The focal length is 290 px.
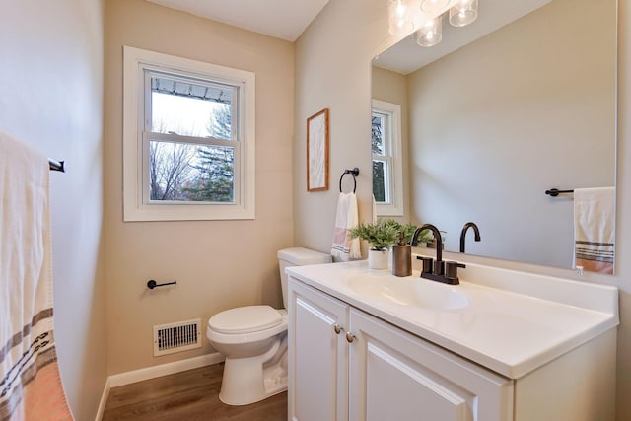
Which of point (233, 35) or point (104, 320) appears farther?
point (233, 35)

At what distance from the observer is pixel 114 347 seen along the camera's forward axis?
1.87 metres

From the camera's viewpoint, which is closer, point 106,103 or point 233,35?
point 106,103

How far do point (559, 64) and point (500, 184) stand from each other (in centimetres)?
40

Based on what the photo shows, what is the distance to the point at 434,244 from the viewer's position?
1322 millimetres

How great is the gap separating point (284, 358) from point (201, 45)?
2.27 meters

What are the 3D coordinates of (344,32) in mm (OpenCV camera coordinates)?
(181, -1108, 1806)

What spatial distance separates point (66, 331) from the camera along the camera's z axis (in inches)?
40.8

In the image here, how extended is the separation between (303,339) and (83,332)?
0.97 m

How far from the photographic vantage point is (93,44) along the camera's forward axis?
1490 mm

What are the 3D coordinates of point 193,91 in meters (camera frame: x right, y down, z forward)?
(-0.91, -0.89, 2.17)

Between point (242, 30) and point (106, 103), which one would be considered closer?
point (106, 103)

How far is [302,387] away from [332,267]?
1.75 feet

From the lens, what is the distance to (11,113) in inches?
27.5

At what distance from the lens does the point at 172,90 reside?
2.10m

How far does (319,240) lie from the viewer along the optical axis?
2.07 m

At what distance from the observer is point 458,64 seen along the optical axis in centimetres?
121

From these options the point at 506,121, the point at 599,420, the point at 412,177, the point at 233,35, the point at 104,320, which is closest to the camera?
the point at 599,420

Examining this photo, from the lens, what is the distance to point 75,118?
1.20 metres

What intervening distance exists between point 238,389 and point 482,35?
6.95ft

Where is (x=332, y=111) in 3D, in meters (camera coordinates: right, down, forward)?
(0.11, -0.65, 1.91)

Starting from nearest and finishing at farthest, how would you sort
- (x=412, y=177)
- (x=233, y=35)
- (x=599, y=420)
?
(x=599, y=420) → (x=412, y=177) → (x=233, y=35)

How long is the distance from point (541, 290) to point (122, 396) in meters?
2.24
